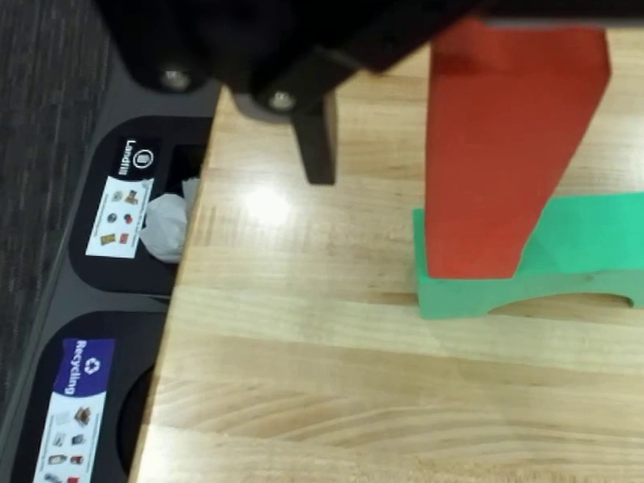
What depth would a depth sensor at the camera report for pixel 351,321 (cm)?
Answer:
29.0 centimeters
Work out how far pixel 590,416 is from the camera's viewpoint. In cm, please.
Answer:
25.9 centimeters
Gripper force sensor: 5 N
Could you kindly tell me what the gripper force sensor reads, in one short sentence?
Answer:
The gripper force sensor reads 5 N.
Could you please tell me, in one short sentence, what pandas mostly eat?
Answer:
Giant pandas mostly eat bamboo.
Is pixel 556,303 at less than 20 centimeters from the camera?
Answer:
no
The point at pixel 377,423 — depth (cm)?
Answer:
27.2 centimeters
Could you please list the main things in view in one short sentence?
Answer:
I can see a red block, a green block, a wooden tabletop, part of a black gripper, and landfill and recycling bins.
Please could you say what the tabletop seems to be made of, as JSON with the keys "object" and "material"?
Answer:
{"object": "tabletop", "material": "wood"}
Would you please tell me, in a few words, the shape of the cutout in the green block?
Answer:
A shallow curved arch
